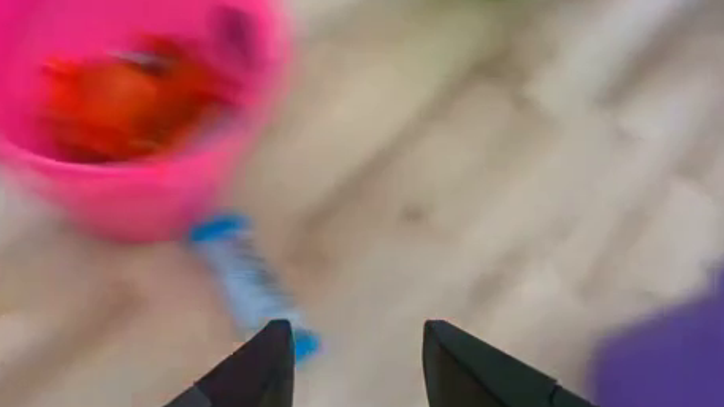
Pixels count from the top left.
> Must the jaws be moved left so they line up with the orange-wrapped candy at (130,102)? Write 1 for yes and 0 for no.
1
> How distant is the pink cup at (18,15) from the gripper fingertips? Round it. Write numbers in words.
twenty-five centimetres
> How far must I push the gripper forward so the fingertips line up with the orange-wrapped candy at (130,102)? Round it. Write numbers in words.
seventeen centimetres
